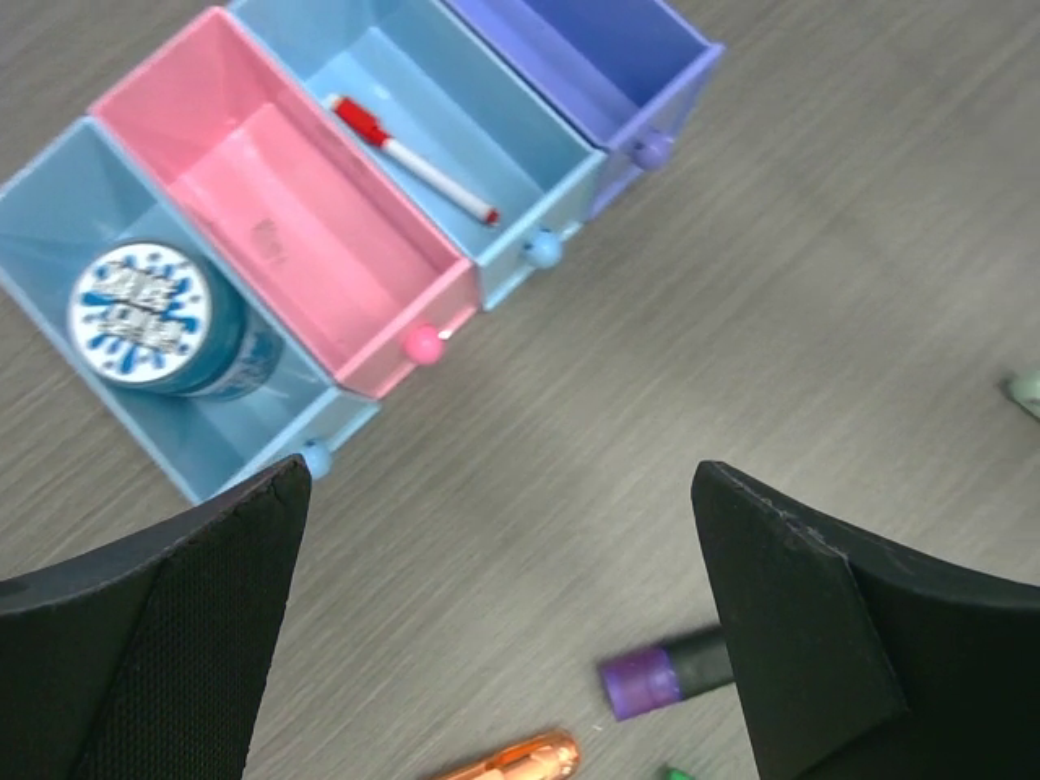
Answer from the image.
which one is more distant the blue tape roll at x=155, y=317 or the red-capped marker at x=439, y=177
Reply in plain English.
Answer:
Checking the blue tape roll at x=155, y=317 against the red-capped marker at x=439, y=177, the farther from the camera turns out to be the red-capped marker.
